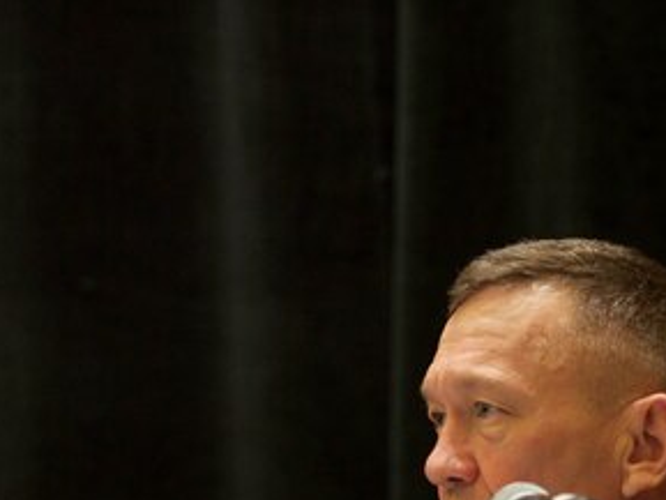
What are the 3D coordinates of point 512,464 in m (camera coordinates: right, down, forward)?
(0.22, 0.26, 5.45)

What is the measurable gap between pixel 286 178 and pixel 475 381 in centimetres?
169

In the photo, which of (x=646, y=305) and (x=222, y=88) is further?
(x=222, y=88)

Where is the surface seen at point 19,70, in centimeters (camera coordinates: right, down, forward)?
(-51, -29, 727)

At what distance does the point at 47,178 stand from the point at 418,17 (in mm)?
715

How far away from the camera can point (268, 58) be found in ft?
23.6

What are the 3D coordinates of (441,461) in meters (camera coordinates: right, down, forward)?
(0.13, 0.26, 5.46)

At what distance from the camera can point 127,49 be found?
287 inches

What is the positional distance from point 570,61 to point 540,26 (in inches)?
4.0

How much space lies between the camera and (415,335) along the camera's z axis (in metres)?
6.85

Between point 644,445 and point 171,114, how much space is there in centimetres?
189

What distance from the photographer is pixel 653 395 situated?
5.59m

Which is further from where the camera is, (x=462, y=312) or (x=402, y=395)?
(x=402, y=395)

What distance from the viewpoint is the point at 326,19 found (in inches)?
284

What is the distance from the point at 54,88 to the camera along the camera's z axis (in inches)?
286

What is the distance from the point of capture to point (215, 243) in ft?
23.8

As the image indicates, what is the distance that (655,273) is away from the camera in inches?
227

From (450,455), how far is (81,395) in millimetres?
1766

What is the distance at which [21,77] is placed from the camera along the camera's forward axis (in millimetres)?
7273

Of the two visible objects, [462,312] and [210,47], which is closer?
[462,312]

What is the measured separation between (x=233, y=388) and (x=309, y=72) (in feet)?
1.72
